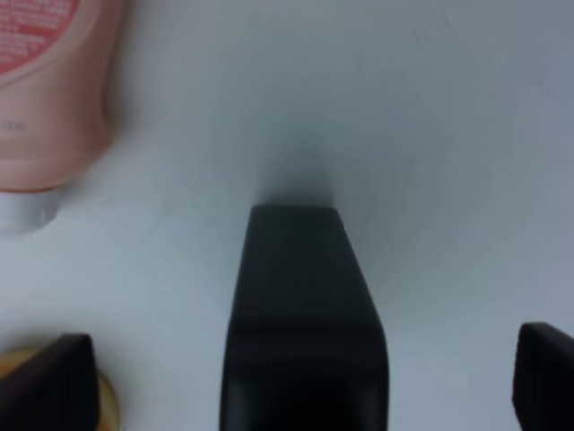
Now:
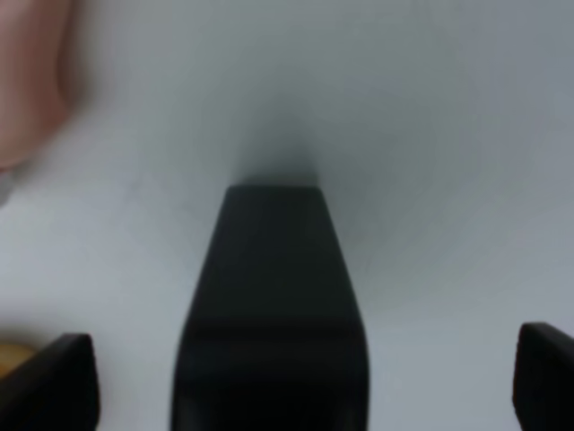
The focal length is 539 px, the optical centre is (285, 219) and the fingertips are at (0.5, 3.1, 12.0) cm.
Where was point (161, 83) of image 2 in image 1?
[195, 113]
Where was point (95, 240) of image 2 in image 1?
[130, 255]
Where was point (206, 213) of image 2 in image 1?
[232, 231]
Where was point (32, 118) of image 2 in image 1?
[83, 142]
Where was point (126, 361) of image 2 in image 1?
[154, 369]
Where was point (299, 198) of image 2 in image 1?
[316, 217]
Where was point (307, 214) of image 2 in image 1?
[325, 230]
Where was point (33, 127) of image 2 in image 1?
[80, 150]
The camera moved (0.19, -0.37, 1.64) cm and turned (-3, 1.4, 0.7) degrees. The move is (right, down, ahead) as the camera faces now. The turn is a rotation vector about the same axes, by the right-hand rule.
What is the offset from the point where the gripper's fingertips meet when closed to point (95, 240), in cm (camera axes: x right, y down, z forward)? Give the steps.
Match in image 1: (130, 255)
Lens distortion: small
Without the rotation = (130, 255) rotated by (3, -1.4, -0.7) degrees = (116, 229)
Shift in x = 116 - 95 = 21 px
Pixels from centre = 116 - 285 = -169 px
Depth = (focal length * move right - pixels from centre * move ahead) / shift = (539 * 0.19 - (-169) * 1.64) / 21 = (102.41 - (-277.16)) / 21 = 379.57 / 21 = 18.1 cm
Right of the camera = (x - centre x) * depth / focal length = (95 - 285) * 18.1 / 539 = -6.4 cm
Down from the camera = (y - centre y) * depth / focal length = (240 - 219) * 18.1 / 539 = 0.7 cm
From the fingertips = (right, down, depth) - fingertips = (-6.4, 0.7, 18.1) - (0.5, 3.1, 12.0) = (-6.9, -2.4, 6.1) cm
Between the fingers? no
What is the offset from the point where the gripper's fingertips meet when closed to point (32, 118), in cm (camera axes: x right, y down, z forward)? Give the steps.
Match in image 1: (83, 142)
Lens distortion: small
Without the rotation = (83, 142) rotated by (3, -1.4, -0.7) degrees = (65, 115)
Shift in x = 65 - 32 = 33 px
Pixels from centre = 65 - 285 = -220 px
Depth = (focal length * move right - pixels from centre * move ahead) / shift = (539 * 0.19 - (-220) * 1.64) / 33 = (102.41 - (-360.8)) / 33 = 463.21 / 33 = 14.0 cm
Right of the camera = (x - centre x) * depth / focal length = (32 - 285) * 14.0 / 539 = -6.6 cm
Down from the camera = (y - centre y) * depth / focal length = (118 - 219) * 14.0 / 539 = -2.6 cm
From the fingertips = (right, down, depth) - fingertips = (-6.6, -2.6, 14.0) - (0.5, 3.1, 12.0) = (-7.1, -5.7, 2.0) cm
Between the fingers? no
